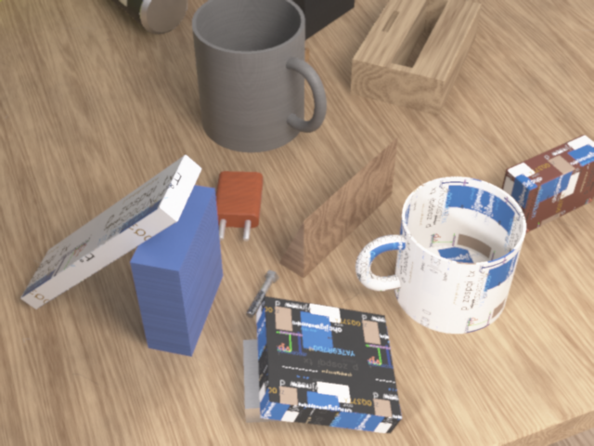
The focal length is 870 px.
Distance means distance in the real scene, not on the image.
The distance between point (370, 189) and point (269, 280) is 0.105 metres.
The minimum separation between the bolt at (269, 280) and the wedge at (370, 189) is 0.013 metres.
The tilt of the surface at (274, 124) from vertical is 0 degrees.
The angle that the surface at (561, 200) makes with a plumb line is 0 degrees.
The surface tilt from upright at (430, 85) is 0 degrees.
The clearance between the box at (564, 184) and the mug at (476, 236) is 0.035 metres.
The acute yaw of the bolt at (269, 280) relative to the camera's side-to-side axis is 67 degrees.
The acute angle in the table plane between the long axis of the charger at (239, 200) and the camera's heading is 3 degrees.
